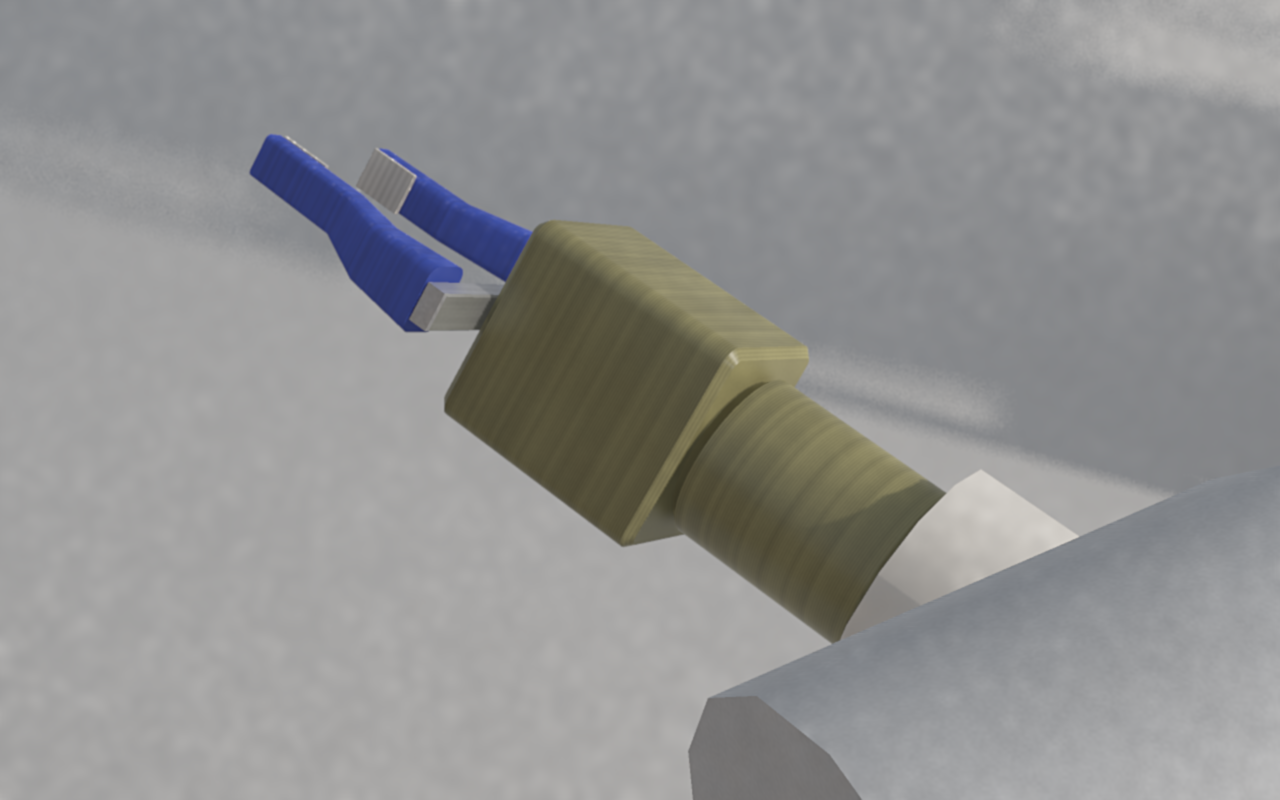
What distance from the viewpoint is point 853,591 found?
46.2 cm

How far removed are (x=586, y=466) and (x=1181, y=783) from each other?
0.25 meters

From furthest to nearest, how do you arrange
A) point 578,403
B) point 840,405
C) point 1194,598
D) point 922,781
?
point 840,405
point 578,403
point 1194,598
point 922,781

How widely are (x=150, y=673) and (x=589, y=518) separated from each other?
391 mm

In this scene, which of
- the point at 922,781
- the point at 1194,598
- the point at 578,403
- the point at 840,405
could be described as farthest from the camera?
the point at 840,405

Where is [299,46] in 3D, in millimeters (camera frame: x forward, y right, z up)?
(1119, -181, 188)

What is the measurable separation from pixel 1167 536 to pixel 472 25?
0.89 metres

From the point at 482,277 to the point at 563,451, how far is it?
511 millimetres

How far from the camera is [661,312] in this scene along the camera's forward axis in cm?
47.8

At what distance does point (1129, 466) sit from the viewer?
0.91 metres

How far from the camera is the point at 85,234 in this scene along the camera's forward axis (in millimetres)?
1009

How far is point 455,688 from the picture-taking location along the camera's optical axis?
32.42 inches

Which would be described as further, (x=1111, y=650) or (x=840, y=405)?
(x=840, y=405)

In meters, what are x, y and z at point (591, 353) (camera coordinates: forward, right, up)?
(0.485, -0.011, 0.011)

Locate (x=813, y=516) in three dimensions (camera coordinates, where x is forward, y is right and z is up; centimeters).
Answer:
(46.6, 3.8, -2.6)

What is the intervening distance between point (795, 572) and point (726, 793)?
179 mm

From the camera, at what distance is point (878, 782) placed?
0.25 m

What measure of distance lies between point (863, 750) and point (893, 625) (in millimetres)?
36

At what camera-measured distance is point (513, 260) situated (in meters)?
0.56

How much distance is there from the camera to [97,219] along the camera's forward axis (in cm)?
101.7

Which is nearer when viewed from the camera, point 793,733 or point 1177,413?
point 793,733

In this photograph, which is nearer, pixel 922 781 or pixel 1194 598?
pixel 922 781

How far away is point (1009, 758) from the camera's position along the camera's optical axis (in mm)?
253
